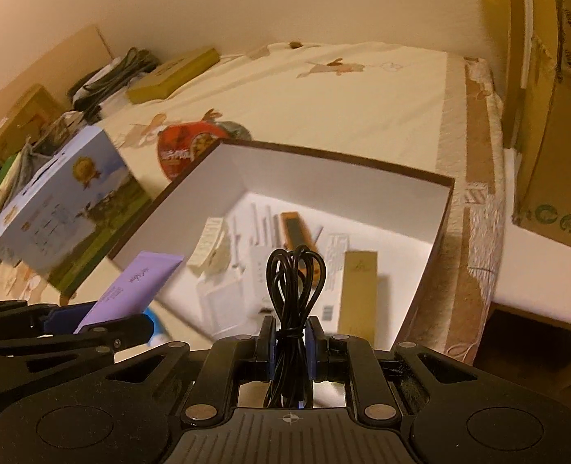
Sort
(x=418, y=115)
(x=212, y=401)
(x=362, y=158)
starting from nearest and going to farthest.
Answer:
(x=212, y=401) → (x=362, y=158) → (x=418, y=115)

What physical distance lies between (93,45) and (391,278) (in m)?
2.08

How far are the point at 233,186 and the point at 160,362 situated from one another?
0.44 metres

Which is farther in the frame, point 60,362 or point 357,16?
point 357,16

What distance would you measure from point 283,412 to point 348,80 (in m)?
0.83

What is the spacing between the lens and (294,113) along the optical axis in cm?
68.1

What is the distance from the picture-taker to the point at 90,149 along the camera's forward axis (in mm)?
447

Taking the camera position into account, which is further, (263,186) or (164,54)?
(164,54)

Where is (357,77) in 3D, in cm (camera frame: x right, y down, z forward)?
(19.2, -41.9, 73.4)

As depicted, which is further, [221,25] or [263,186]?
[221,25]

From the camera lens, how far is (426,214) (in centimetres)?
32.9

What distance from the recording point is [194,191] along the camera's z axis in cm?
43.6

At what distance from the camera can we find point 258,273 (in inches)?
13.41

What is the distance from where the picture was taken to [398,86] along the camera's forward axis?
2.150ft

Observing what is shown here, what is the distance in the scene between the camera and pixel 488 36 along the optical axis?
624mm

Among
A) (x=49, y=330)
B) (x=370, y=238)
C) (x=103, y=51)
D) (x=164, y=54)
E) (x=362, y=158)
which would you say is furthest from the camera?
(x=103, y=51)

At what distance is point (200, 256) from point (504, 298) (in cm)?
42.8

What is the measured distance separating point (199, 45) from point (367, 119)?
1064 millimetres

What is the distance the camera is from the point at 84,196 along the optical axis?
465mm

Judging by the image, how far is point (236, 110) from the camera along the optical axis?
2.556 feet

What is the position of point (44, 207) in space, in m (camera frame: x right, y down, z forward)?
(-0.417, -0.051, 0.407)

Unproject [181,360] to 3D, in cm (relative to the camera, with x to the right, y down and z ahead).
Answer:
(-3.0, 3.6, 7.8)

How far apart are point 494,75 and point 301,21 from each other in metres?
0.69
